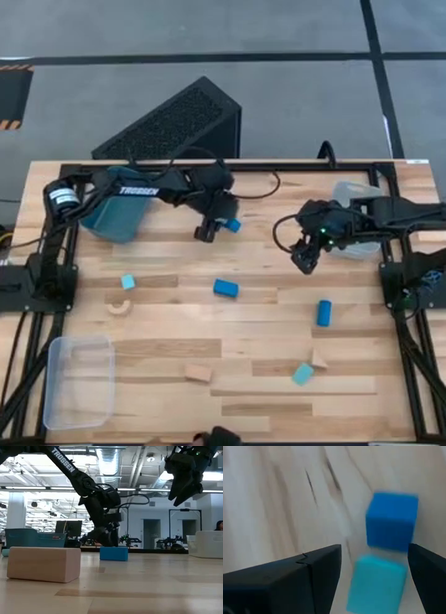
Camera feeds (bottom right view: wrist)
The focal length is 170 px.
Check whether the width of the dark blue cube @ x=391, y=520 is under 0.06m. Answer yes or no.
Yes

